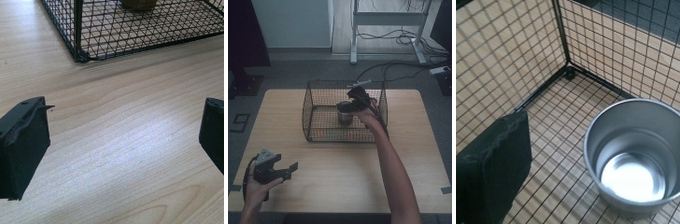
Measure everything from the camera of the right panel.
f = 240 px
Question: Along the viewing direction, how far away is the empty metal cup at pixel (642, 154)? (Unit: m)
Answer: Its depth is about 0.230 meters.

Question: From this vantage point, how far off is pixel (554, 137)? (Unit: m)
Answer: Around 0.272 meters.

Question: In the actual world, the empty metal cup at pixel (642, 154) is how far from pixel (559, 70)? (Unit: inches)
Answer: I get 6.2 inches.

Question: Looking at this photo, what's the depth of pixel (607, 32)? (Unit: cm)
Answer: Close to 35.7 centimeters.

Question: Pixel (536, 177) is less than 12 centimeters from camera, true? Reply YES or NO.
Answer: NO

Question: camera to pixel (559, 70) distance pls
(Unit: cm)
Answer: It's roughly 32.0 centimeters from the lens.

